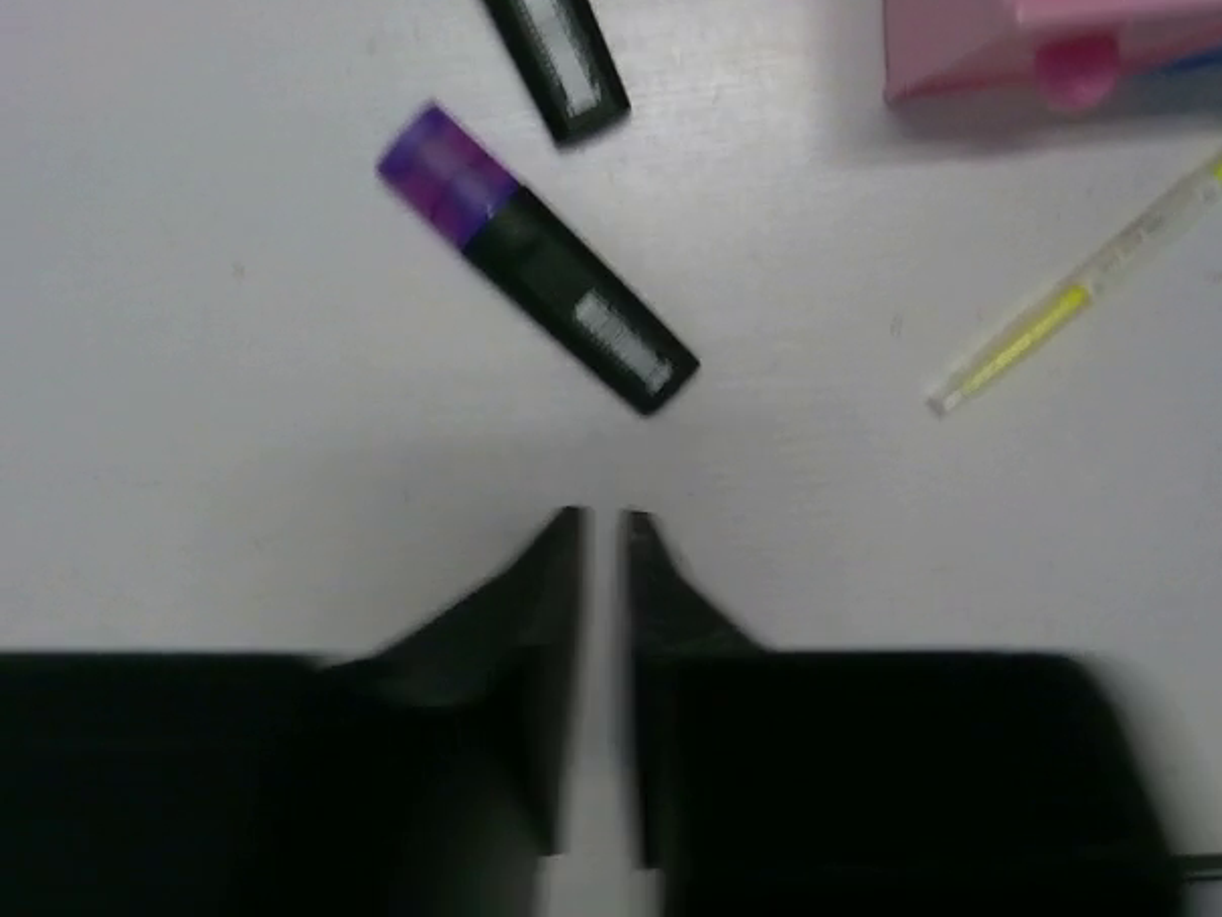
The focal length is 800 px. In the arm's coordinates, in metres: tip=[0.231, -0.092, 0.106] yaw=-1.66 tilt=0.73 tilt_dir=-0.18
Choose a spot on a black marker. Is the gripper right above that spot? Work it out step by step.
Black marker: pixel (438, 169)
Spot straight below the gripper: (592, 442)
Offset right in the picture ~ -0.041 m
Offset up in the picture ~ 0.078 m
Picture right, in the arm's axes = (cos(yaw), sin(yaw)) = (cos(-1.66), sin(-1.66)) = (-0.089, -0.996)
Picture up, in the arm's axes = (-sin(yaw), cos(yaw)) = (0.996, -0.089)
Move = offset right * picture right + offset up * picture up = -0.041 * (-0.089, -0.996) + 0.078 * (0.996, -0.089) = (0.081, 0.034) m
New position = tip + move = (0.231, -0.092) + (0.081, 0.034) = (0.312, -0.058) m
Length of the move = sqrt(0.081**2 + 0.034**2) = 0.088 m
Lined up (within 0.02 m)? 0.088 >= 0.02, so no
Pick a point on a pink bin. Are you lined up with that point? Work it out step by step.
Pink bin: pixel (1063, 17)
Spot straight below the gripper: (592, 442)
Offset right in the picture ~ 0.094 m
Offset up in the picture ~ 0.099 m
Picture right, in the arm's axes = (cos(yaw), sin(yaw)) = (cos(-1.66), sin(-1.66)) = (-0.089, -0.996)
Picture up, in the arm's axes = (-sin(yaw), cos(yaw)) = (0.996, -0.089)
Move = offset right * picture right + offset up * picture up = 0.094 * (-0.089, -0.996) + 0.099 * (0.996, -0.089) = (0.090, -0.102) m
New position = tip + move = (0.231, -0.092) + (0.090, -0.102) = (0.321, -0.194) m
Length of the move = sqrt(0.090**2 + (-0.102)**2) = 0.136 m
Lined up (within 0.02 m)? 0.136 >= 0.02, so no
